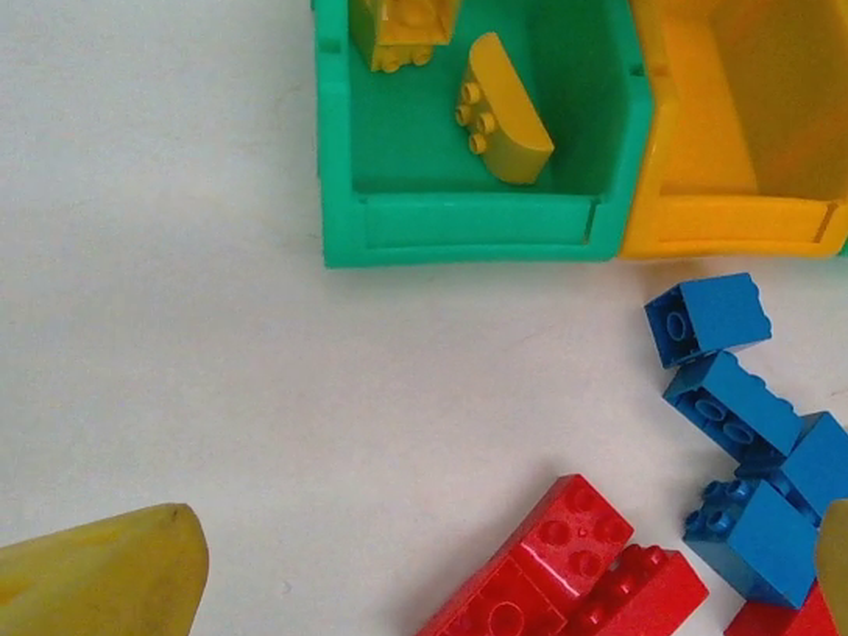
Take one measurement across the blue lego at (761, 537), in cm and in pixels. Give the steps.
Actual size ≈ 4.0 cm
Edge pixels: (725, 578), (791, 505)
Size in the image = √((791 − 725)² + (578 − 505)²) = 98 px
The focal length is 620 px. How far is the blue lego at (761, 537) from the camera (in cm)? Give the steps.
Distance = focal length × actual size ÷ size in the image = 620 × 4.0 ÷ 98 = 25.3 cm
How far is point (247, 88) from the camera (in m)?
0.271
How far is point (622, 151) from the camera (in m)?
0.234
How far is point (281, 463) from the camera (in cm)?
22.6
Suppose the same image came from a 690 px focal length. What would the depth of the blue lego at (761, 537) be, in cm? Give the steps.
Distance = focal length × actual size ÷ size in the image = 690 × 4.0 ÷ 98 = 28.2 cm
